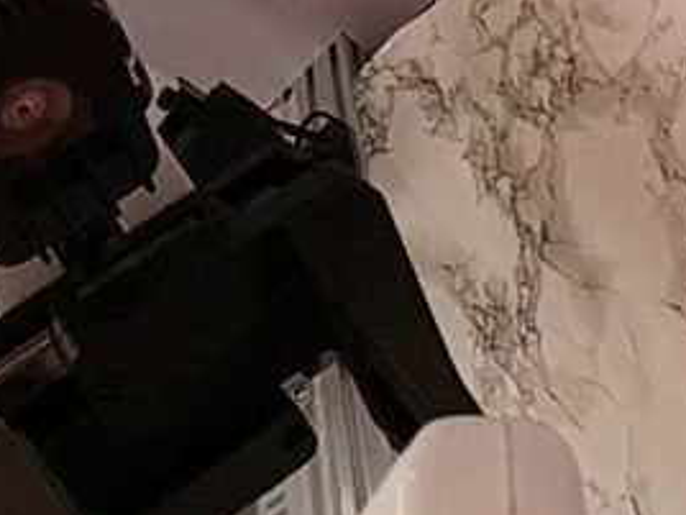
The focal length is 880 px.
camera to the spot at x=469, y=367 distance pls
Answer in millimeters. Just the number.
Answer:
437
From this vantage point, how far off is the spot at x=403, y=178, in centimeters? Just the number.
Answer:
57
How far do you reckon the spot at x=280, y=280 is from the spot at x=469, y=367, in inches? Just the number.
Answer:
11
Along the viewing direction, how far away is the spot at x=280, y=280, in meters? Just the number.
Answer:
0.18
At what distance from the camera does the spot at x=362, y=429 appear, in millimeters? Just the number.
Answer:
477
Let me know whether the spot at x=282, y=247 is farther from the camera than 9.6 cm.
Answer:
Yes
